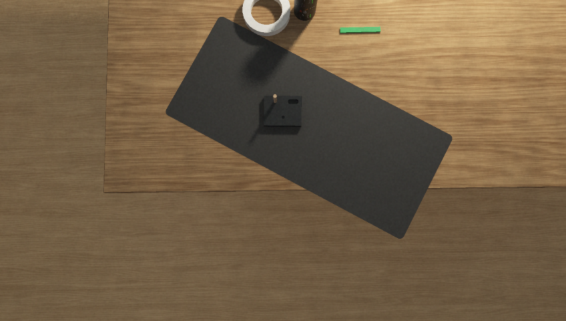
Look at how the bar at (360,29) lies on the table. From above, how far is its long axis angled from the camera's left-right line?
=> ~1 deg
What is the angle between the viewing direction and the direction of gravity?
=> ~6 deg
